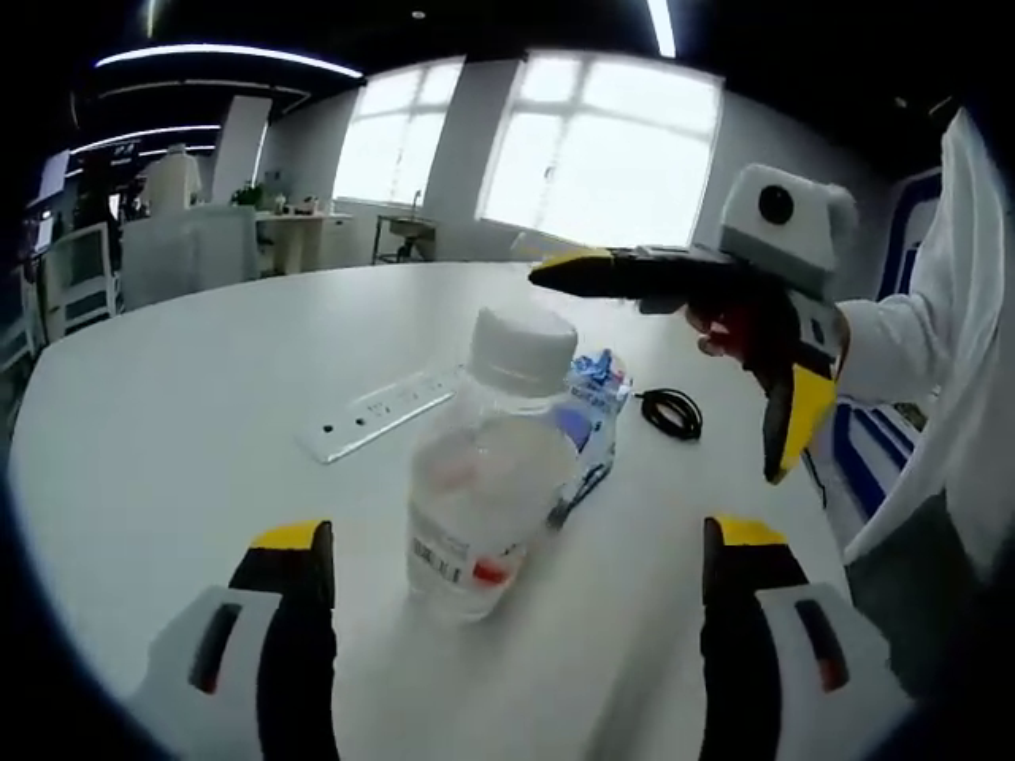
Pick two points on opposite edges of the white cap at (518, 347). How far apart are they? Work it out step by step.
True span ≈ 2.9 cm
Opposite edges: (472, 333), (569, 364)
Apparent span = √((569 − 472)² + (364 − 333)²) = 102 px
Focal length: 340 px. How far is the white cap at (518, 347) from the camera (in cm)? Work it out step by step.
Depth = focal length × true span / apparent span = 340 × 2.9 / 102 = 9.7 cm
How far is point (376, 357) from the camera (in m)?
0.414
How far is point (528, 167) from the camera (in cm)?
233.4
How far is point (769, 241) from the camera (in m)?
0.137
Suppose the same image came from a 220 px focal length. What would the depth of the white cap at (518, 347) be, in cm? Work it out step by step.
Depth = focal length × true span / apparent span = 220 × 2.9 / 102 = 6.3 cm
